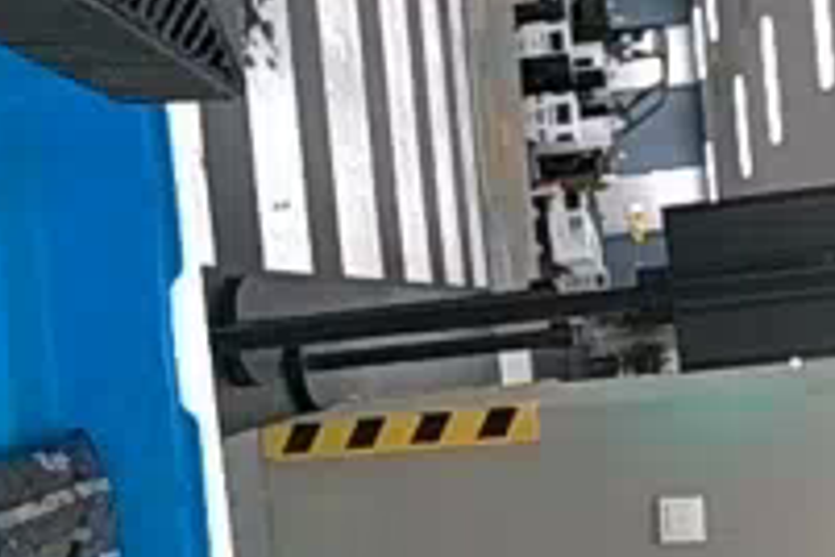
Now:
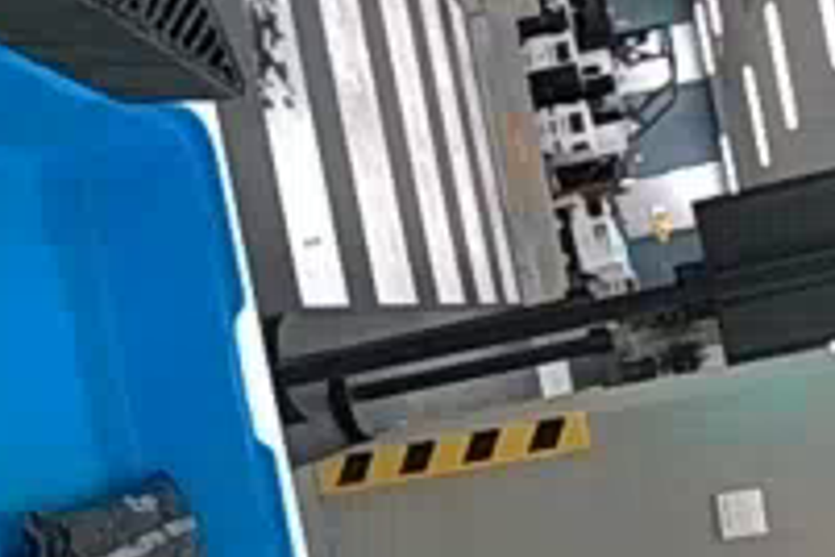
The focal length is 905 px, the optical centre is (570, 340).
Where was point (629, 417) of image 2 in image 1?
[580, 414]
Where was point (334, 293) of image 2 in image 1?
[299, 258]
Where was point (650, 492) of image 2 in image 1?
[594, 490]
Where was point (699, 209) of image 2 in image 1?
[669, 216]
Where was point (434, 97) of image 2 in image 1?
[421, 73]
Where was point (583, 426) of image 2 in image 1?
[534, 418]
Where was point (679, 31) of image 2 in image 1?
[674, 33]
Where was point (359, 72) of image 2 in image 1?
[347, 39]
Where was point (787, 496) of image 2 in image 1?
[728, 506]
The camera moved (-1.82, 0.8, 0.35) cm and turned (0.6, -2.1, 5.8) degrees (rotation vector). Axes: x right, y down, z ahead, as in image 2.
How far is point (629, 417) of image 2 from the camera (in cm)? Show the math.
Same point in image 1: (580, 414)
Lens distortion: small
With the camera's turn undone = (580, 414) rotated by (-0.6, 2.1, -5.8) degrees = (621, 421)
Parallax in x = 621 - 629 = -8 px, too small to triangulate
Depth ≈ 250.2 cm
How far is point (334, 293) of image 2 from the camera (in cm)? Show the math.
Same point in image 1: (299, 258)
Lens distortion: small
With the camera's turn undone = (299, 258) rotated by (-0.6, 2.1, -5.8) degrees = (329, 294)
Parallax in x = 329 - 334 = -5 px, too small to triangulate
Depth ≈ 300.6 cm
